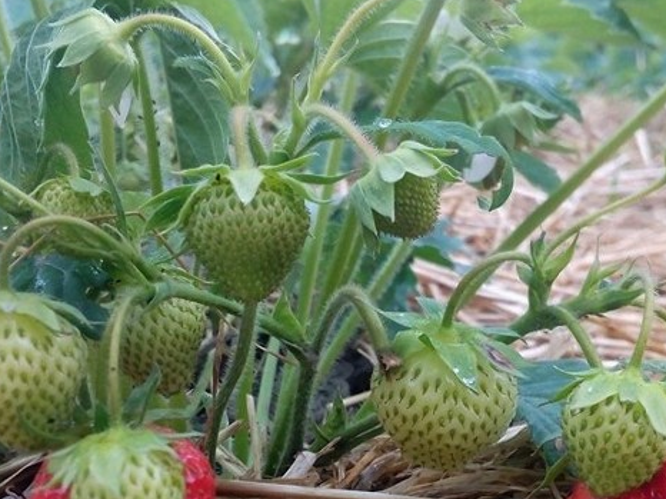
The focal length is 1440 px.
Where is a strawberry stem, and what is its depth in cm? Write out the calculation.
Location: (232, 375)
Edge pixels: (210, 459), (256, 303)
Size in the image = √((256 - 210)² + (459 - 303)²) = 163 px
Physical size ≈ 3.1 cm
Depth = focal length · physical size / size in the image = 1440 · 3.1 / 163 = 27.4 cm
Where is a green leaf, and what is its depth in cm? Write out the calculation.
Location: (37, 110)
Edge pixels: (32, 188), (43, 20)
Size in the image = √((43 - 32)² + (188 - 20)²) = 168 px
Physical size ≈ 3.3 cm
Depth = focal length · physical size / size in the image = 1440 · 3.3 / 168 = 28.3 cm
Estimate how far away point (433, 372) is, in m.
0.270
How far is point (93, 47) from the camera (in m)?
0.258
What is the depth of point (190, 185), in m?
0.258
